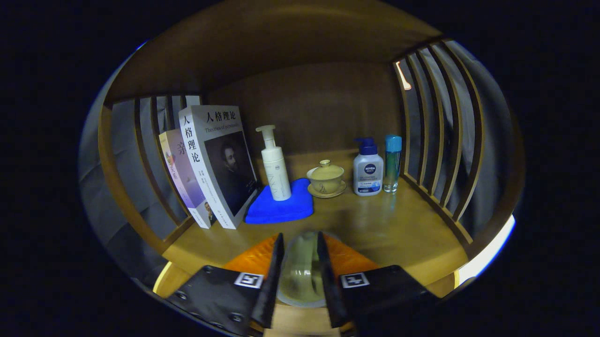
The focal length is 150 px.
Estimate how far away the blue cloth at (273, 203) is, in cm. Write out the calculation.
True size ≈ 13.2 cm
Edges: (248, 209), (312, 196)
Apparent size = √((312 - 248)² + (209 - 196)²) = 65 px
Distance from the camera = focal length · true size / apparent size = 150 · 13.2 / 65 = 30.5 cm
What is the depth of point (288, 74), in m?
0.30
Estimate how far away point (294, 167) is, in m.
0.40
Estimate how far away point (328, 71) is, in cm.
28.3
